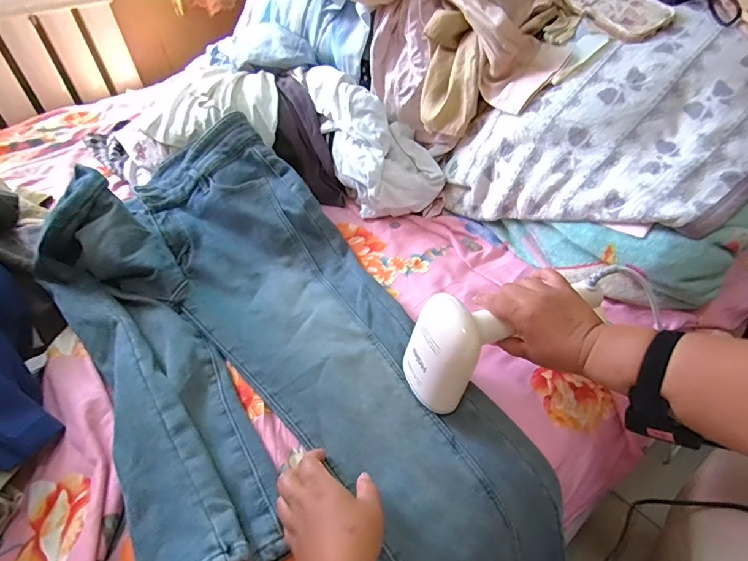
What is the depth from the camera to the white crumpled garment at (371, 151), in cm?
76.7
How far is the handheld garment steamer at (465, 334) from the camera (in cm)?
53.3
